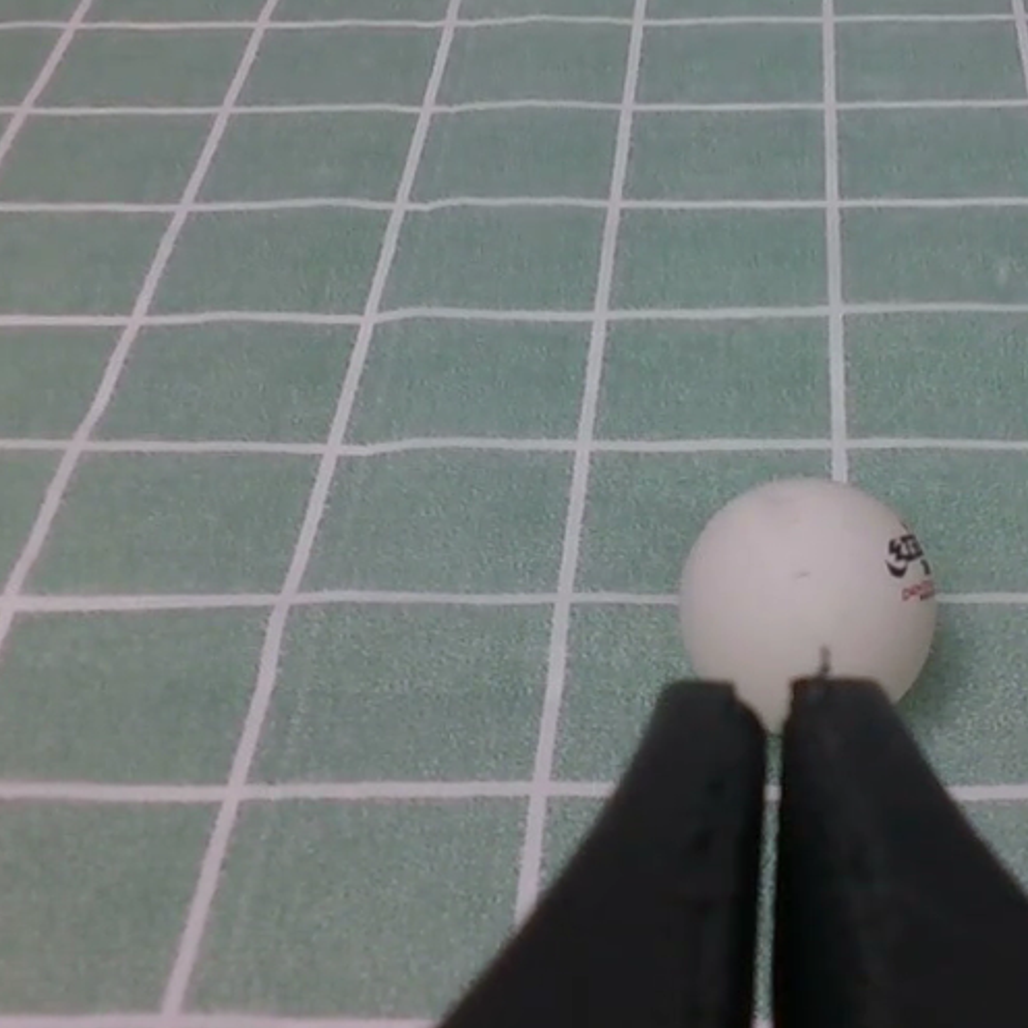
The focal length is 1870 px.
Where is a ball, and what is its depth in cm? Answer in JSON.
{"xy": [809, 568], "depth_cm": 26.9}
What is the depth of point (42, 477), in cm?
33.2
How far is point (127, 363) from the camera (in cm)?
35.5
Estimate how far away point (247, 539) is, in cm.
31.8
